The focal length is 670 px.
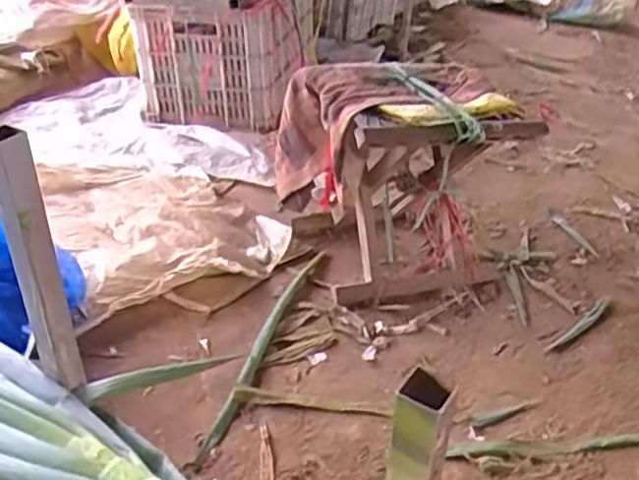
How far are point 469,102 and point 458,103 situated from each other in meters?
0.02

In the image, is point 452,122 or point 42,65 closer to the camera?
point 452,122

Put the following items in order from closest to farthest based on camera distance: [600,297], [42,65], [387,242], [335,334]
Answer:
[335,334], [600,297], [387,242], [42,65]

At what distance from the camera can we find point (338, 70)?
112.9cm

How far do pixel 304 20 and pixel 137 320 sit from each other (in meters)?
1.12

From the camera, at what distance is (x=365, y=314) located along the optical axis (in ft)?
3.71

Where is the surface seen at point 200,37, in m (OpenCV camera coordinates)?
(-0.274, -0.463, 1.545)

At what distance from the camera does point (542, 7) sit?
2621 mm

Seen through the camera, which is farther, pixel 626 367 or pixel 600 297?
pixel 600 297

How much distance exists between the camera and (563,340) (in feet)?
3.56

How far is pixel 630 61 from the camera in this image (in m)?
2.31

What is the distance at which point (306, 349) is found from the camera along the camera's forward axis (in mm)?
1024

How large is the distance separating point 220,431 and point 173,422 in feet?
0.21

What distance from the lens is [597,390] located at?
0.99 metres

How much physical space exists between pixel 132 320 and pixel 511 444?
1.938ft

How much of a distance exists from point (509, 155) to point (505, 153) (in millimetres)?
12

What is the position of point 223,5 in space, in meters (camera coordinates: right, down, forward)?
(-0.212, -0.519, 1.493)

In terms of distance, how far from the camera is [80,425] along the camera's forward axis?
0.57 meters

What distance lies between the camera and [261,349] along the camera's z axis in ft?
3.31

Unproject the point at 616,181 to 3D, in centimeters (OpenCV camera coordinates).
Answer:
(69.9, -13.7, 158.3)

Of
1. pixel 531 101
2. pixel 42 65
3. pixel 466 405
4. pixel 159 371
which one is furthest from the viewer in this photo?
pixel 531 101

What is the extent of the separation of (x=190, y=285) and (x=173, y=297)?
0.04 meters

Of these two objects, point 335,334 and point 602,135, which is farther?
point 602,135
